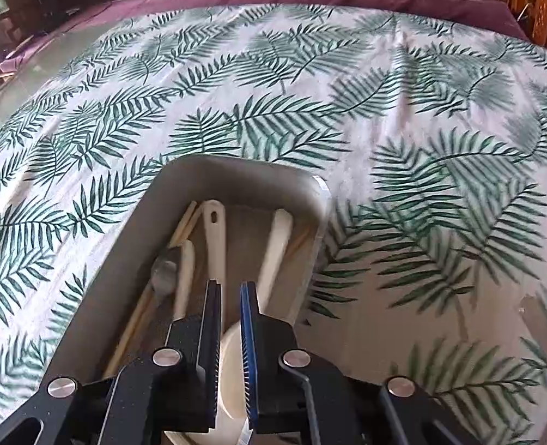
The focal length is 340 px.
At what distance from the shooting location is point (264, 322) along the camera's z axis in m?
0.10

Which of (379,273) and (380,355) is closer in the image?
(380,355)

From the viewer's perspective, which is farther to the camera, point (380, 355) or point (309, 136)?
point (309, 136)

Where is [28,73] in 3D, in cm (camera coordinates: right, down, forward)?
(-55.5, -34.6, 56.6)

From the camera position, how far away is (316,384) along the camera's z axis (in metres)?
0.07

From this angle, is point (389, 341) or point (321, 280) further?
point (321, 280)

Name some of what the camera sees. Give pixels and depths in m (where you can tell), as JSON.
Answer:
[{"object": "white spoon bowl", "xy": [232, 366]}, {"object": "metal spoon", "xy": [164, 273], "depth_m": 0.225}, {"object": "tray", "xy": [232, 167], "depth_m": 0.230}]

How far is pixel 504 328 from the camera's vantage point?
186mm

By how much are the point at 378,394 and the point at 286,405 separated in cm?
2.3

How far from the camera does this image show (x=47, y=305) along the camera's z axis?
0.764ft

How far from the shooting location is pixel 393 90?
1.103ft

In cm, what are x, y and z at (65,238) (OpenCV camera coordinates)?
(-19.4, 1.6, 27.2)

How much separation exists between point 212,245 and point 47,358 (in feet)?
0.54

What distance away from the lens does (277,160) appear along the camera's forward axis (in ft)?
0.97

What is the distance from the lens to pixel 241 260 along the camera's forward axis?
0.784 ft

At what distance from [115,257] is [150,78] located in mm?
324

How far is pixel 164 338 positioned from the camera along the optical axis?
20.8cm

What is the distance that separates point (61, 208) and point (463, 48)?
567 mm
